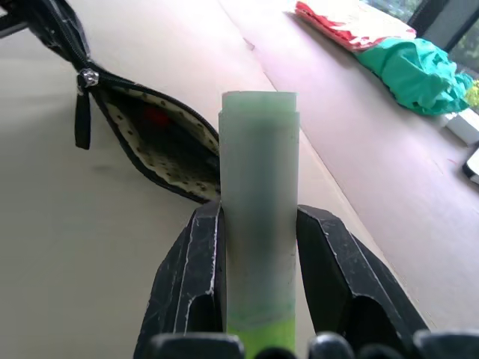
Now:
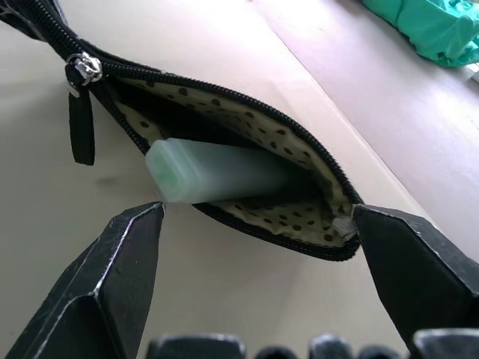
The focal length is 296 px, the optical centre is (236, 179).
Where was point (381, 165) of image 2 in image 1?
[334, 186]
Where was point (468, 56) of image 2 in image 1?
[440, 107]
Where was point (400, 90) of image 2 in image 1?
[371, 129]
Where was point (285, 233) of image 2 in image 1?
moved
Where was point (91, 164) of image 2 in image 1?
[87, 148]
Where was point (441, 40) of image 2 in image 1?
[414, 91]
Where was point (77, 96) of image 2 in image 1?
[81, 94]
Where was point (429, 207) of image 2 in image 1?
[372, 225]
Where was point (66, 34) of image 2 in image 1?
[79, 56]
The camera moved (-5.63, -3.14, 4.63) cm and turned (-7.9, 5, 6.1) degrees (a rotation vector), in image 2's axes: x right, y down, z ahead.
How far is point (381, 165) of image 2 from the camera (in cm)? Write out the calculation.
Same point in image 1: (334, 186)
Lens distortion: small
With the camera's turn undone = (334, 186) rotated by (7.9, -5, -6.1) degrees = (305, 136)
Disparity in x = 305 - 381 = -76 px
Pixels from centre = 305 - 236 = 69 px
Depth = (focal length * move right - pixels from centre * move ahead) / disparity = (296 * (-5.63) - 69 * 4.63) / (-76) = (-1666.48 - 319.47) / (-76) = -1985.95 / (-76) = 26.1 cm
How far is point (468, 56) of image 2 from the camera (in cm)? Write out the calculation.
Same point in image 1: (440, 107)
Lens distortion: small
With the camera's turn undone = (440, 107) rotated by (7.9, -5, -6.1) degrees = (402, 47)
Disparity in x = 402 - 468 = -66 px
Pixels from centre = 402 - 236 = 166 px
Depth = (focal length * move right - pixels from centre * move ahead) / disparity = (296 * (-5.63) - 166 * 4.63) / (-66) = (-1666.48 - 768.58) / (-66) = -2435.06 / (-66) = 36.9 cm
